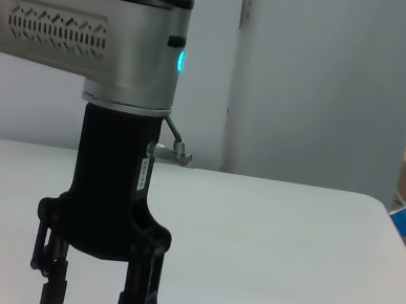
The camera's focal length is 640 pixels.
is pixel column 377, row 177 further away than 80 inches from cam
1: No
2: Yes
1
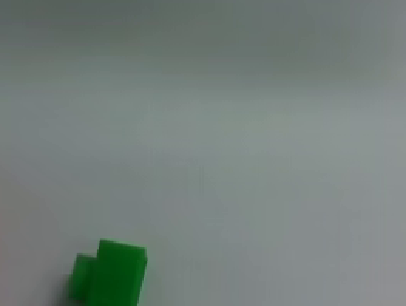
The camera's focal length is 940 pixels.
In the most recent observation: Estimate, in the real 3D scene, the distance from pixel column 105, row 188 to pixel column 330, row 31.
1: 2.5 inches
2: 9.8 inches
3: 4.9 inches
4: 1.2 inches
1
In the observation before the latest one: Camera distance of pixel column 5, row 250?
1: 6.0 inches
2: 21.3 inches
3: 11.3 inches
2
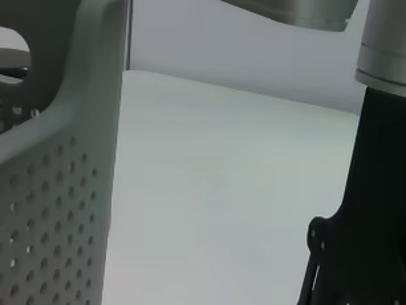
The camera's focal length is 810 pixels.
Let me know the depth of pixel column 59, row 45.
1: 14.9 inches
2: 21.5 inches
1
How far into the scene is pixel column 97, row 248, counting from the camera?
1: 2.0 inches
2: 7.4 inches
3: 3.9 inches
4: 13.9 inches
4
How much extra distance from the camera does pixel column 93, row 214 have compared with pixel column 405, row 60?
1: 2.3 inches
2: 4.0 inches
1
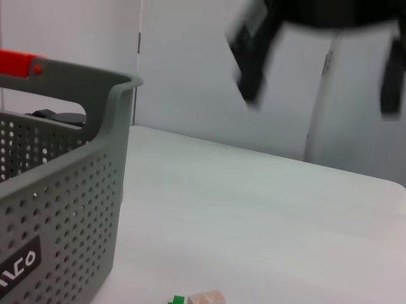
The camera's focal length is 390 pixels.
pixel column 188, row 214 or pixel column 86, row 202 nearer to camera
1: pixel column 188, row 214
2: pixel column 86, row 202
2
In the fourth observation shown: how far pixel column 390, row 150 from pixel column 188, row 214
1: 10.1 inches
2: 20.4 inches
2
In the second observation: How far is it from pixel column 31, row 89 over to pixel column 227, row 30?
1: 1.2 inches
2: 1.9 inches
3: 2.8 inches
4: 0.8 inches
2
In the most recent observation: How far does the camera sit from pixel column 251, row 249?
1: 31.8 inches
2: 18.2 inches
2
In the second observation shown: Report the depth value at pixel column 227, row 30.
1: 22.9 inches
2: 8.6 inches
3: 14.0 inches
2
